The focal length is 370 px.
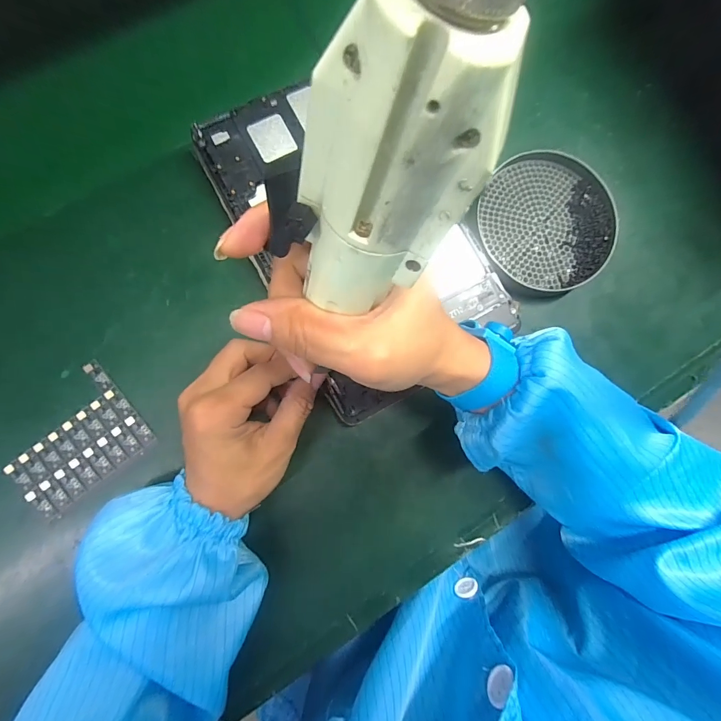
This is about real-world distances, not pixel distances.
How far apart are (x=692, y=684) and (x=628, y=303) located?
0.256 metres

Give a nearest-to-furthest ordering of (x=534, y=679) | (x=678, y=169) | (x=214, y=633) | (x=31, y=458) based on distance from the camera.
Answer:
1. (x=534, y=679)
2. (x=214, y=633)
3. (x=31, y=458)
4. (x=678, y=169)

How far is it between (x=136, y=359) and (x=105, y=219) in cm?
11.4

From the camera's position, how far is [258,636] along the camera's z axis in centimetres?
26.4

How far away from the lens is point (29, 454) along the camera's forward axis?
0.865ft

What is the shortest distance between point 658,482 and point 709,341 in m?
0.179

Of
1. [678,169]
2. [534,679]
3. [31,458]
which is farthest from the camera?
[678,169]

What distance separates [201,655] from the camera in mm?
211

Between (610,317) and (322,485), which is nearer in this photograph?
(322,485)

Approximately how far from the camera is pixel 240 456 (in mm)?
213

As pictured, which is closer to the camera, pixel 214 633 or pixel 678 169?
pixel 214 633

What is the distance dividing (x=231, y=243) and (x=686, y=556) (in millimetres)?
282

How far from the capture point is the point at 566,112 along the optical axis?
13.05 inches

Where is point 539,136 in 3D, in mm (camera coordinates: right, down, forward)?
(155, -194, 324)

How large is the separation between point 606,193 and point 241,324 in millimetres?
318

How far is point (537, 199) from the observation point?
310 millimetres

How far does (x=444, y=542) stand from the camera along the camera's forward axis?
0.284m

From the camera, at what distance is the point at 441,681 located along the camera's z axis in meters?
0.244

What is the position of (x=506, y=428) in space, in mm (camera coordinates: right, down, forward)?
(76, 36, 193)

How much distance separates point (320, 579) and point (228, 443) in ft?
0.472

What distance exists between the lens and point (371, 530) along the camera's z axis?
283mm

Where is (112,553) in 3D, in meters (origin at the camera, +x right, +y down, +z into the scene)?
(-0.142, 0.111, 0.210)
